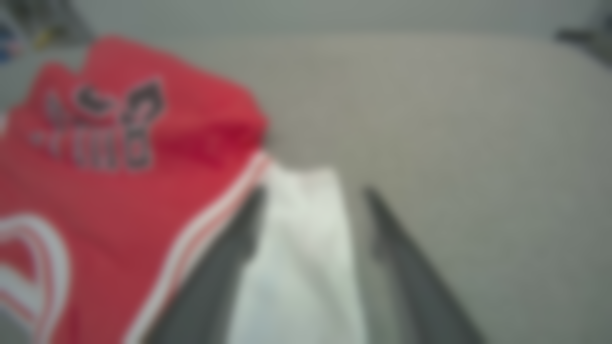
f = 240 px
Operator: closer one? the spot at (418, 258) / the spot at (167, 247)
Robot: Pretty sure it's the spot at (418, 258).
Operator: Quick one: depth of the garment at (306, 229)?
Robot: Around 147 millimetres.
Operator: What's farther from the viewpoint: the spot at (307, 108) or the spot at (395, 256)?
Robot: The spot at (307, 108), it's more distant.
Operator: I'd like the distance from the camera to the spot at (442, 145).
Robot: Estimated at 186 millimetres.
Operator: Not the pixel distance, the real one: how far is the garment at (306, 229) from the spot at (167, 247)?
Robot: About 91 millimetres, straight-line.
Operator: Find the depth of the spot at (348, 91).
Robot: Maybe 232 millimetres.
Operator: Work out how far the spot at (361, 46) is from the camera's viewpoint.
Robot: The camera is 292 millimetres from the spot at (361, 46).
